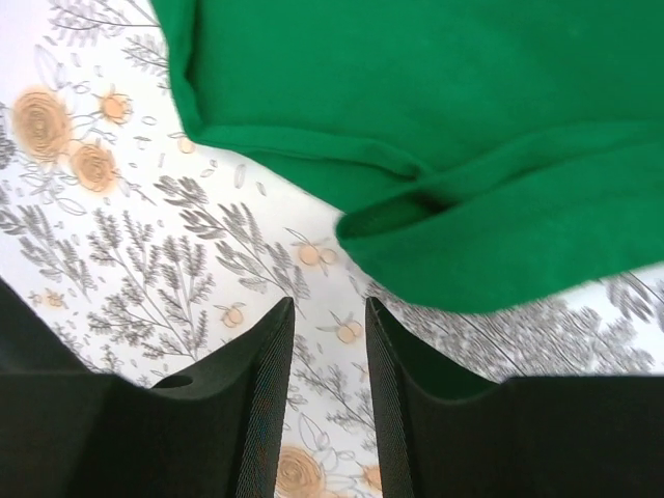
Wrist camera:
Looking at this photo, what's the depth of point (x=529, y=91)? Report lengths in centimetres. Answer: 17.2 cm
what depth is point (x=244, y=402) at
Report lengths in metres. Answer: 0.068 m
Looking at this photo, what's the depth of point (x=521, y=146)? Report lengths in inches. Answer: 6.7 in
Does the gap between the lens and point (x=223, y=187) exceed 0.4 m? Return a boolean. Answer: false
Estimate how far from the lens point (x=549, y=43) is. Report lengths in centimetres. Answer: 16.6 cm
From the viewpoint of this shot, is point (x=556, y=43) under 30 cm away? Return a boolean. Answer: true
